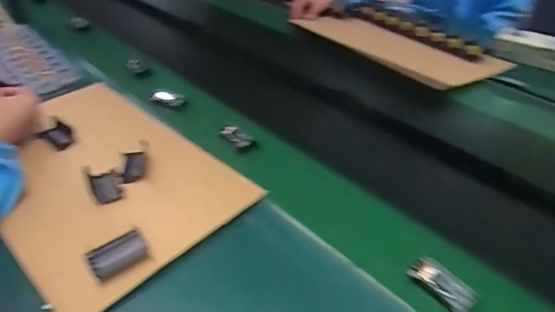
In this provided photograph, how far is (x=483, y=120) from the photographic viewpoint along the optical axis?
0.858 metres

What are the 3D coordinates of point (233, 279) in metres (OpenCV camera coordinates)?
(-0.052, 0.145, 0.483)

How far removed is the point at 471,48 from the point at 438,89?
20.0 centimetres

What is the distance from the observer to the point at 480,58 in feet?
3.345

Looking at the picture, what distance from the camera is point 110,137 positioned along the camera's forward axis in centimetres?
69.0

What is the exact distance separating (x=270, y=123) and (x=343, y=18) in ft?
1.443

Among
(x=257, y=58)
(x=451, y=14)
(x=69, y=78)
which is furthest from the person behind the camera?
(x=451, y=14)

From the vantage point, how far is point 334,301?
0.483 metres

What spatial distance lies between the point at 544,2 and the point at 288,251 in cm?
137.8

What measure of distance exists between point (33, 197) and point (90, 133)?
5.98 inches

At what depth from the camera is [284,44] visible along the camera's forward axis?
1039 mm

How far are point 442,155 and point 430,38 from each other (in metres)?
0.390

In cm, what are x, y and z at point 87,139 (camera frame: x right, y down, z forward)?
(-32.6, -2.8, 70.5)

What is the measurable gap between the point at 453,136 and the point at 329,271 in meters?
0.534

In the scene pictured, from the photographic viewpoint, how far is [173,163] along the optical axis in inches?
25.71

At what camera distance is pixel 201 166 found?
64.1 centimetres

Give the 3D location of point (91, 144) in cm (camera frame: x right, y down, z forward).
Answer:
(-31.3, -1.9, 69.2)

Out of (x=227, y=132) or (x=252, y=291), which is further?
(x=227, y=132)

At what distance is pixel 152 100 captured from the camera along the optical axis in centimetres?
83.6

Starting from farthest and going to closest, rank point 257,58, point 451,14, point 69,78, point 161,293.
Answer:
point 451,14 > point 257,58 > point 69,78 > point 161,293

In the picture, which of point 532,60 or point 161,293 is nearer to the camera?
point 161,293

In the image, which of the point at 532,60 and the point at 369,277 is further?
the point at 532,60

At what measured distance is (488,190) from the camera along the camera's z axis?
31.38 inches
